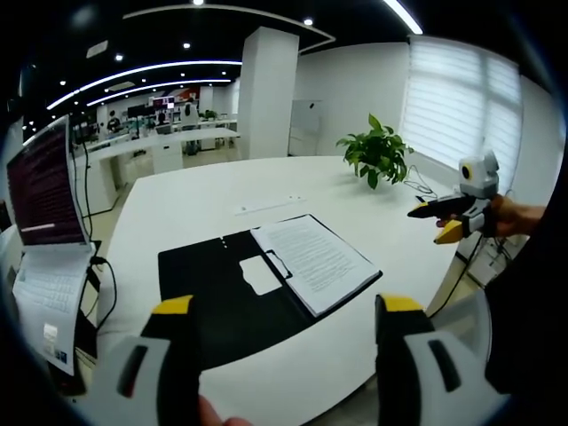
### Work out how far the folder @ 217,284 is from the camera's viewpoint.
35.9 cm

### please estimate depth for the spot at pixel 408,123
187.5 cm

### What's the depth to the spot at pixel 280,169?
105.3 cm

